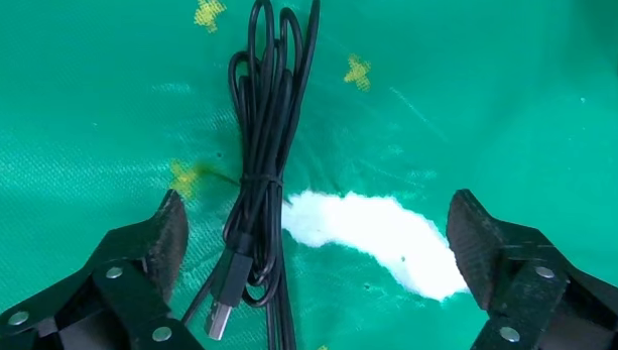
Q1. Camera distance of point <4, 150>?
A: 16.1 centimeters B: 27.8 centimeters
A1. A

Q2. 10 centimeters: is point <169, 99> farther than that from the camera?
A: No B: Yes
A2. B

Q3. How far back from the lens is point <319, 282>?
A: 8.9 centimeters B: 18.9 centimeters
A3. B

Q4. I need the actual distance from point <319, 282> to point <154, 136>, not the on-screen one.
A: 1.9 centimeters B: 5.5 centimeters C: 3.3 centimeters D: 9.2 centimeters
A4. D

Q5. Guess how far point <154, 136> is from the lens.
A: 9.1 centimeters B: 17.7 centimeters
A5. B

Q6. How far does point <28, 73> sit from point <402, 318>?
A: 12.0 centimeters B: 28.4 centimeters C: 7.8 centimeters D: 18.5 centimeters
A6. D

